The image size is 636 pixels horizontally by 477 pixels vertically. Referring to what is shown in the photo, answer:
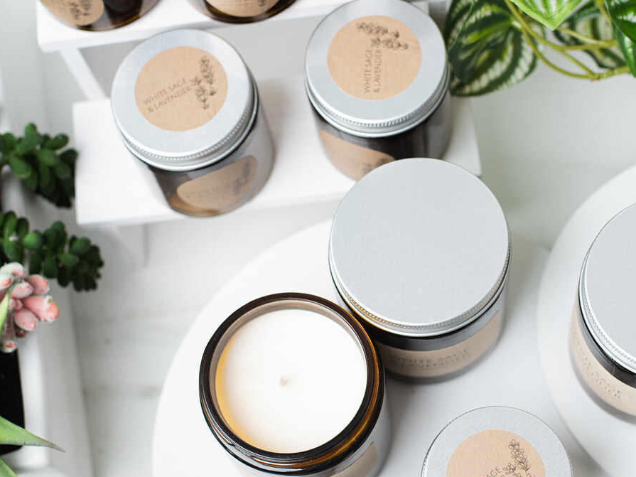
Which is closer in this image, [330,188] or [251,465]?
[251,465]

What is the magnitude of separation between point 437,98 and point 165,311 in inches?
12.6

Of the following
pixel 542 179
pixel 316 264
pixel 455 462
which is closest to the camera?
pixel 455 462

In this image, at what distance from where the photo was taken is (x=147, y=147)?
0.50 m

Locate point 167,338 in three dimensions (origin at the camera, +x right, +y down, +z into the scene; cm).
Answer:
(-12, 8, 68)

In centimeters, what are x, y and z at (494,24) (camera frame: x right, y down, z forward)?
(13, -15, 57)

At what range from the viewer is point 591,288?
16.5 inches

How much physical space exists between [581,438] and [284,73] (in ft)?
1.34

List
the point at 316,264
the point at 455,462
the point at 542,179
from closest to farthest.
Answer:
the point at 455,462 → the point at 316,264 → the point at 542,179

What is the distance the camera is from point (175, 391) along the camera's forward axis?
543 mm

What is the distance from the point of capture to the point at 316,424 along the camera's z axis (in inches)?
17.8

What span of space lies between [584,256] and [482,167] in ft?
0.64

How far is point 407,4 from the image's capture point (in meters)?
0.50

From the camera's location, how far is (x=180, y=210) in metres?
0.57

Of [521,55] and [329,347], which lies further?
[521,55]

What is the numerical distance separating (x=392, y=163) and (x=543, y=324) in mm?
146

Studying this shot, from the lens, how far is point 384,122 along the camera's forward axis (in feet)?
1.55

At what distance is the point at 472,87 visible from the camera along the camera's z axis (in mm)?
599

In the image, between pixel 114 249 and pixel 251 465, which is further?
pixel 114 249

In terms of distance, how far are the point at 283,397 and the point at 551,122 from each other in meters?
0.37

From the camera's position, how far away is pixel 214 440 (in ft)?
1.73

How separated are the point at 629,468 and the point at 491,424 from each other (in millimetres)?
100

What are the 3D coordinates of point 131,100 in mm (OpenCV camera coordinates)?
(-116, -86, 515)
